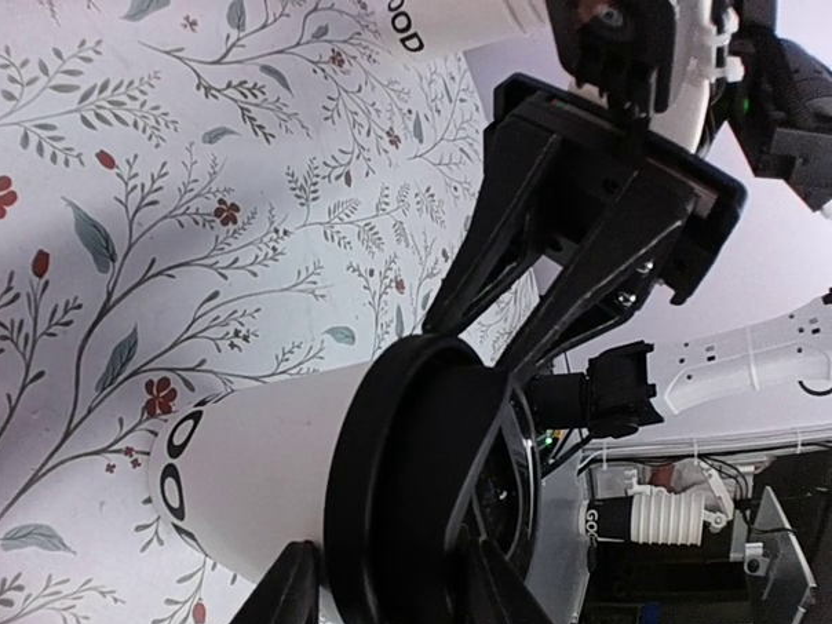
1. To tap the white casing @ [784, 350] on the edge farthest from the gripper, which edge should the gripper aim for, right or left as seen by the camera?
right
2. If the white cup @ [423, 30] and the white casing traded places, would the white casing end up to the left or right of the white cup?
left
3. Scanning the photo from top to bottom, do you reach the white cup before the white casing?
yes
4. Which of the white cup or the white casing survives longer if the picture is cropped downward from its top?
the white casing
